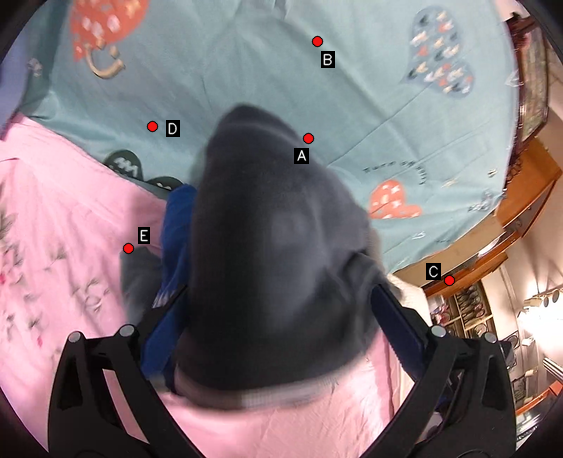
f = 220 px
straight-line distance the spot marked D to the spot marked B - 228mm
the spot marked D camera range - 227mm
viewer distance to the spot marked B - 169mm
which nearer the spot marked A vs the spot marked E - the spot marked E
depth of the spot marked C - 1460mm
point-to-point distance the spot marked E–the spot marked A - 281mm
